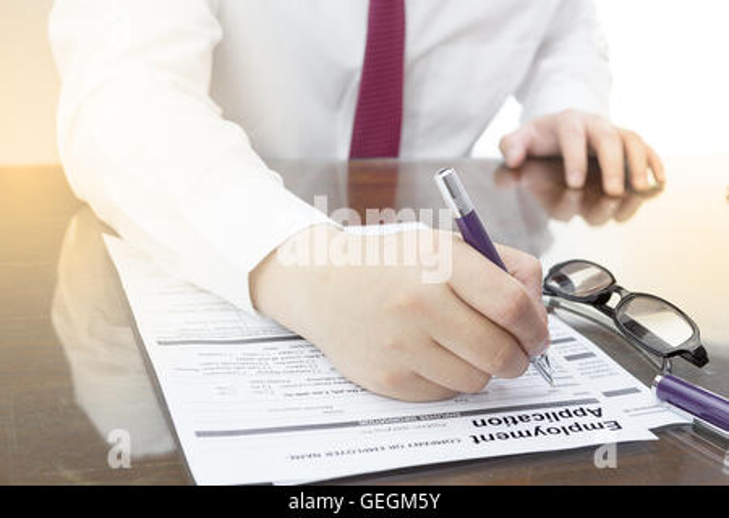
**For this image, determine the depth of the purple pen located at [478, 238].**
The camera is 56.3 cm from the purple pen located at [478, 238].

**Of the eyeglasses and the printed form located at [339, 421], which one is farther from the camera?**
The more distant is the eyeglasses.

